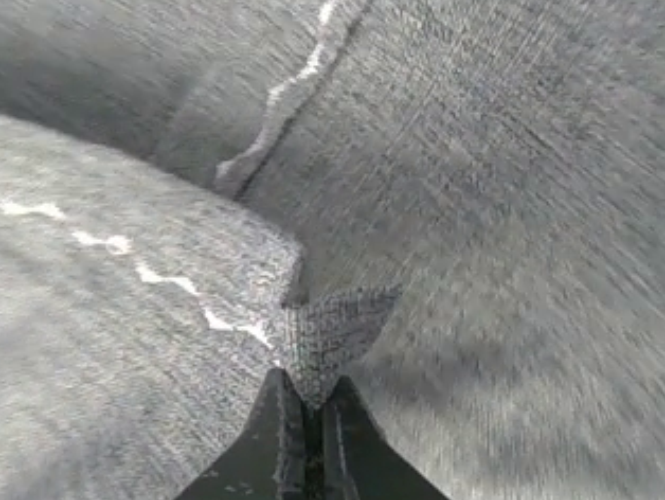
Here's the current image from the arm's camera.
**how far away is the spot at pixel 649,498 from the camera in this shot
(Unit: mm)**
approximately 169 millimetres

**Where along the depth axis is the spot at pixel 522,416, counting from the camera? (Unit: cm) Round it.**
approximately 18 centimetres

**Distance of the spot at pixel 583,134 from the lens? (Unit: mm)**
approximately 160 millimetres

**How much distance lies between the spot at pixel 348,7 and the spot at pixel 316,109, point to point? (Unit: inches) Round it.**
approximately 1 inch

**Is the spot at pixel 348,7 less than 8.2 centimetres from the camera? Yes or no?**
no

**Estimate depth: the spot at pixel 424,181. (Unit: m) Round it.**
approximately 0.18 metres

